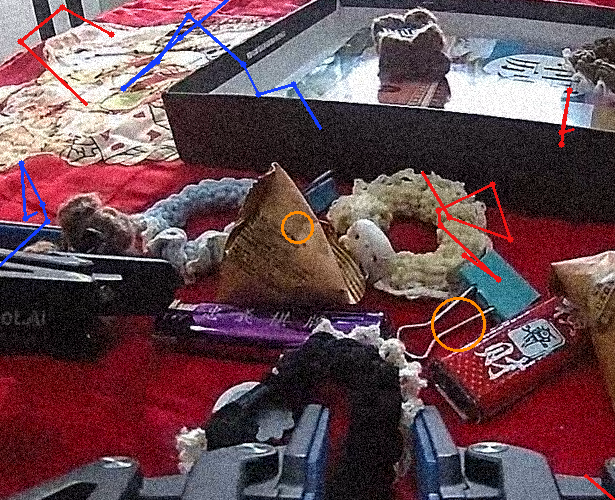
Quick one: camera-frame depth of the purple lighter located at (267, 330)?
204 mm
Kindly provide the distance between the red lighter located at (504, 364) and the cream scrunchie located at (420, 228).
85 mm
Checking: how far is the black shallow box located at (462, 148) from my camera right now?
253 mm
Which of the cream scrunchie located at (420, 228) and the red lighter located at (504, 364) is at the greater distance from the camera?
the cream scrunchie
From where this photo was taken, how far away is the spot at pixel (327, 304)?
207 mm
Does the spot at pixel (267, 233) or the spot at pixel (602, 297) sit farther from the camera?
the spot at pixel (267, 233)
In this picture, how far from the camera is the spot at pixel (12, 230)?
221 mm
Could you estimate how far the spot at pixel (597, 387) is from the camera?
176 mm
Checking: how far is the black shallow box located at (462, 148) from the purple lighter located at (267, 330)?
114 mm
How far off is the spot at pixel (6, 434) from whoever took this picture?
189 mm
